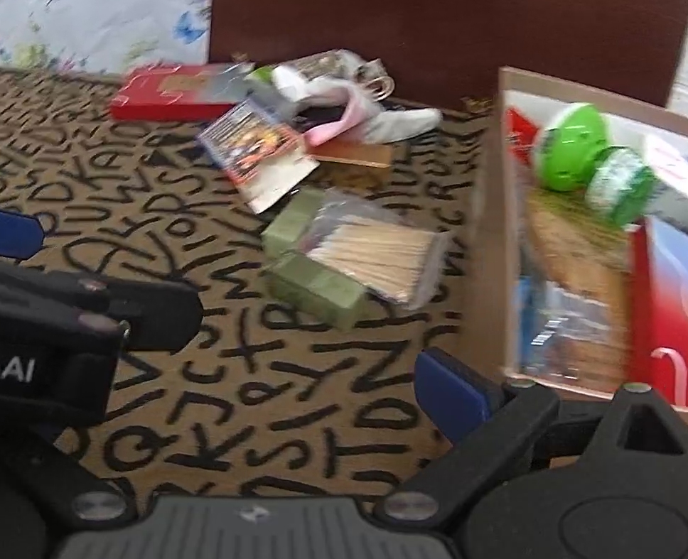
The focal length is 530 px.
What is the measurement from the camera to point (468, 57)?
48.9 centimetres

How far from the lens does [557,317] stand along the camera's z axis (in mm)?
236

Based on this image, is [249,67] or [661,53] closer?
[661,53]

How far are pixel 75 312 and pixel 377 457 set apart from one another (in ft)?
0.66

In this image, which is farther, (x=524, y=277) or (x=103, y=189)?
(x=103, y=189)

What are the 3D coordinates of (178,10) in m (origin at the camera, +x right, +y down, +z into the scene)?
(-0.177, -0.299, 0.512)

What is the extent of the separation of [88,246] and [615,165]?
355mm

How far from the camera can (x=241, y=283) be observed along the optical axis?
1.123 feet

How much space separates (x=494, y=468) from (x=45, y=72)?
0.69m

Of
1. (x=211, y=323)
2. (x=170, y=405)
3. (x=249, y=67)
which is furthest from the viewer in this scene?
(x=249, y=67)

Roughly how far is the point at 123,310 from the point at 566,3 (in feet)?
1.60

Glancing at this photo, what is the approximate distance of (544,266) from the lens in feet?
0.88

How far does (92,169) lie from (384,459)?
0.34 meters

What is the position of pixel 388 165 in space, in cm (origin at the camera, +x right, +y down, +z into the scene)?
(3.6, -8.8, 40.7)

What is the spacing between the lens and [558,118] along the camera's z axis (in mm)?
304

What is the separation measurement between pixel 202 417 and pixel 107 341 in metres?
0.19

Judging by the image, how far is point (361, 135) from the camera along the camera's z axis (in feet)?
1.49

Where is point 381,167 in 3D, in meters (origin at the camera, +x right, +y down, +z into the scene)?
(0.030, -0.087, 0.408)

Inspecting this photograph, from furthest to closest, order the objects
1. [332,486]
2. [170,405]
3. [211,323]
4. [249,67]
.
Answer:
[249,67]
[211,323]
[170,405]
[332,486]

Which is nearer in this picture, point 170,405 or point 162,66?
point 170,405

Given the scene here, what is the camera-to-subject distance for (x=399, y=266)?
13.89 inches

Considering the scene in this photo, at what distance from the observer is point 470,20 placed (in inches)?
18.28

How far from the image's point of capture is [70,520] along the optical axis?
0.173 ft
